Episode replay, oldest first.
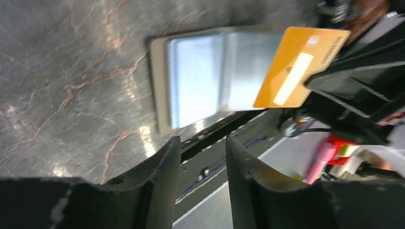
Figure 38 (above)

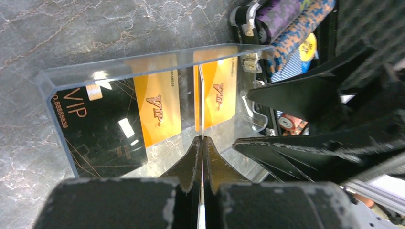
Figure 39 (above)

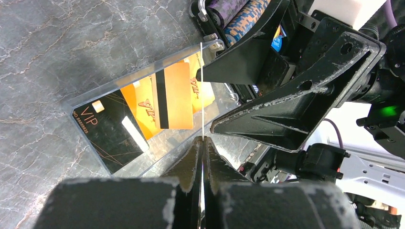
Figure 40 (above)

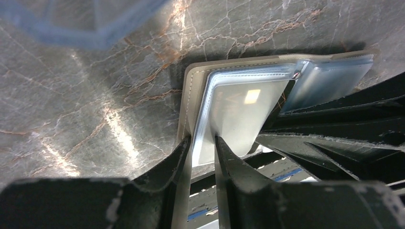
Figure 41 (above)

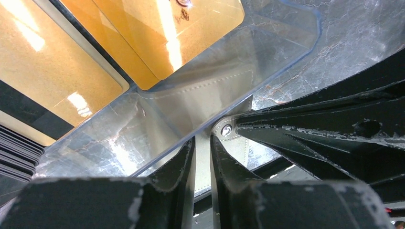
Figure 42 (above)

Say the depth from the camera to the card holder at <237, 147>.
Approximately 17.7 cm
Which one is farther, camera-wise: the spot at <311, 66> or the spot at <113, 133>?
The spot at <311, 66>
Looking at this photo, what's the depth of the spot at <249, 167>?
Approximately 23.0 cm
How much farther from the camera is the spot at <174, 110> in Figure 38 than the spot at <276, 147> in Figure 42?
7.1 cm
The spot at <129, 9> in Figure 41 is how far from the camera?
Approximately 8.1 cm
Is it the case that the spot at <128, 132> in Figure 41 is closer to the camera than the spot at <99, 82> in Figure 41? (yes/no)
No
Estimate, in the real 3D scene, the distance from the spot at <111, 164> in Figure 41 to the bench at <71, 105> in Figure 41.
Approximately 5.7 cm
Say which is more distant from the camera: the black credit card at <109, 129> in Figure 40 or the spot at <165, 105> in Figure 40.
The spot at <165, 105> in Figure 40
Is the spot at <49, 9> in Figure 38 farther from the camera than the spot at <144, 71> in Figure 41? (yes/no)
Yes
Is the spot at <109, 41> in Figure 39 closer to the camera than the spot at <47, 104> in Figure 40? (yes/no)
Yes
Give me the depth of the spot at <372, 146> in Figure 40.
Approximately 66.6 cm
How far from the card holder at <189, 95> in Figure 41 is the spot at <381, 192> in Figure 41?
Approximately 9.7 cm
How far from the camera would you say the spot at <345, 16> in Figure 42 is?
Approximately 16.2 cm
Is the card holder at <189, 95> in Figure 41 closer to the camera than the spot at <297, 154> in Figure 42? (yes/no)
Yes
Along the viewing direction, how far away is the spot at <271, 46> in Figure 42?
Approximately 14.9 cm
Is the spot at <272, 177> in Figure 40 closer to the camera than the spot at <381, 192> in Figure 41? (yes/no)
No
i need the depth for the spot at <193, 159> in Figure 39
Approximately 9.9 cm
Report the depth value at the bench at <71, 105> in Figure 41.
Approximately 9.9 cm
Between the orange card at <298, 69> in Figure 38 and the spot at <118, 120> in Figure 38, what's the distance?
Approximately 16.7 cm
